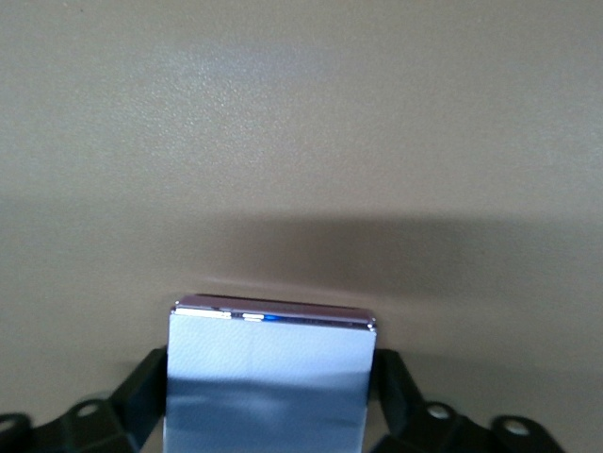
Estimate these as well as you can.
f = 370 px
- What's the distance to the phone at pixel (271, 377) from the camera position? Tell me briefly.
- 5.3 in or so.
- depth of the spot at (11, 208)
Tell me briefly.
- 5.7 in, roughly.
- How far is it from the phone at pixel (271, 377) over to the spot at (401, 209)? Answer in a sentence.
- I get 3.1 in.
